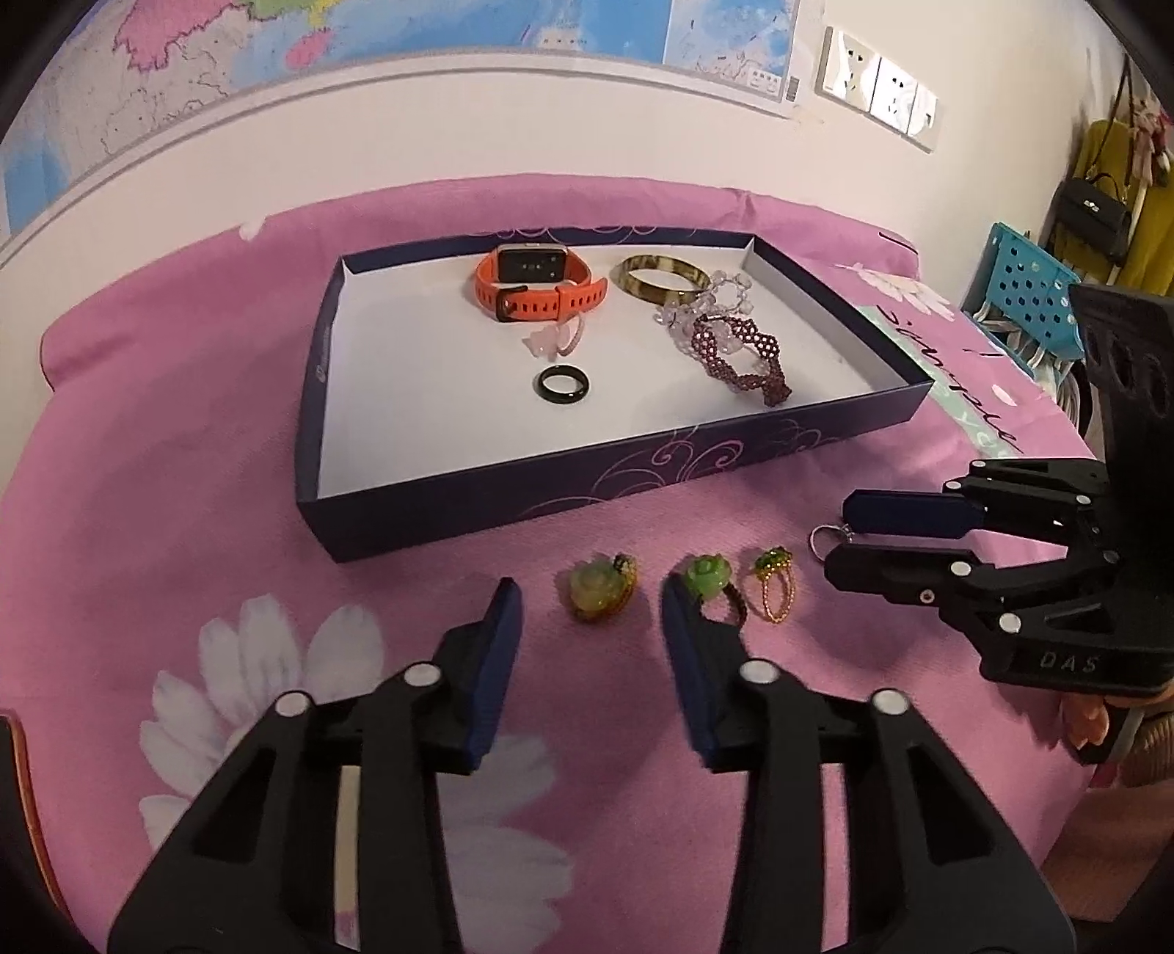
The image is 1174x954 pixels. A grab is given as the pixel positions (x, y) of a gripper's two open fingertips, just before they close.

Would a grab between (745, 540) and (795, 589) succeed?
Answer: Yes

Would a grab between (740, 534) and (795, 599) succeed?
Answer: Yes

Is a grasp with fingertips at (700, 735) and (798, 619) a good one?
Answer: No

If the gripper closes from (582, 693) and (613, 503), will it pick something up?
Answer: No

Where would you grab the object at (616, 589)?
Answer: [[536, 569], [664, 608]]

